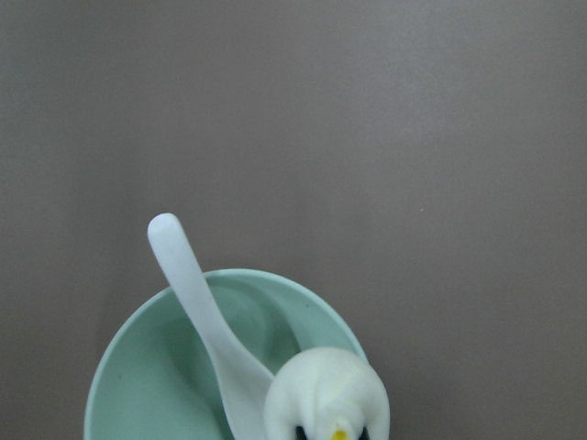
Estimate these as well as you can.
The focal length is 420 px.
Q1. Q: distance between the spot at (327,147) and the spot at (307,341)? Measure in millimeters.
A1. Estimated: 133 millimeters.

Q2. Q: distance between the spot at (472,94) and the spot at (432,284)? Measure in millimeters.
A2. Estimated: 141 millimeters.

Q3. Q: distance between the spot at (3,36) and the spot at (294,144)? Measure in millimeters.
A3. Estimated: 261 millimeters.

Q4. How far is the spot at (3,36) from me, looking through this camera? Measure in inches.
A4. About 13.5 inches from the camera.

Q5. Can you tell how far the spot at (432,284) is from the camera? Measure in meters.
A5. That's 0.259 meters.

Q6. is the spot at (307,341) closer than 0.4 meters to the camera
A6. yep

